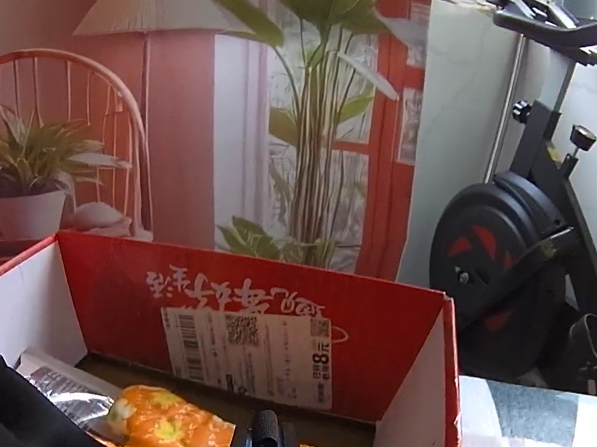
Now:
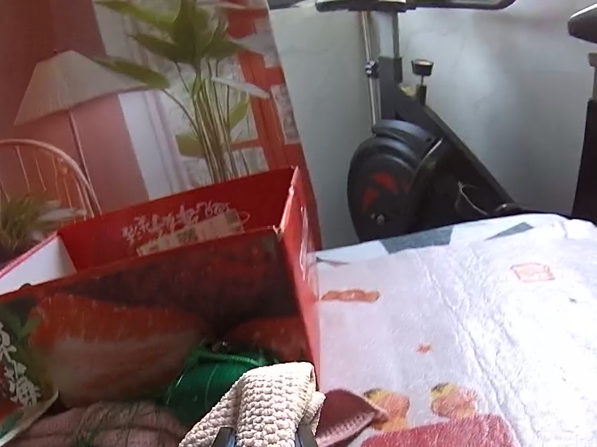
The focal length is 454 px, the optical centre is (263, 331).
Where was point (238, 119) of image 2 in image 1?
[352, 113]
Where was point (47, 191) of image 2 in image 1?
[90, 126]
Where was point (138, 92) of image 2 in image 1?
[241, 39]
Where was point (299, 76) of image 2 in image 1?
[430, 80]
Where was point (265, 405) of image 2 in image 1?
out of view
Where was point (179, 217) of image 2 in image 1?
[239, 293]
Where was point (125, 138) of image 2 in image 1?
[207, 91]
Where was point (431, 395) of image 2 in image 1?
out of view
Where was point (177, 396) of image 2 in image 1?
out of view
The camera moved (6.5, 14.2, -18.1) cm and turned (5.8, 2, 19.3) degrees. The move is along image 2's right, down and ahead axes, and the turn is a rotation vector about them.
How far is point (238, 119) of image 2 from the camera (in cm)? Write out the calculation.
Same point in image 1: (352, 113)
Lens distortion: too large to triangulate
Depth ~ 94.7 cm
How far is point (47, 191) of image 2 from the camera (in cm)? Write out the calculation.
Same point in image 1: (90, 126)
Lens distortion: too large to triangulate
Depth ~ 84.5 cm
